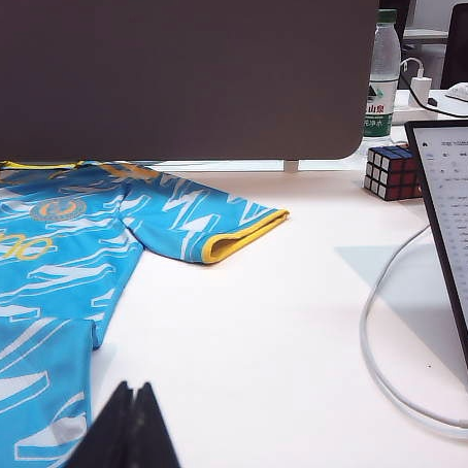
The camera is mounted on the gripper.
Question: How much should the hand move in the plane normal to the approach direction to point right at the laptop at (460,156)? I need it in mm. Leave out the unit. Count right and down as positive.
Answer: (230, 76)

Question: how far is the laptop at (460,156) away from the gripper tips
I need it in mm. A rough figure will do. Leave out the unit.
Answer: 385

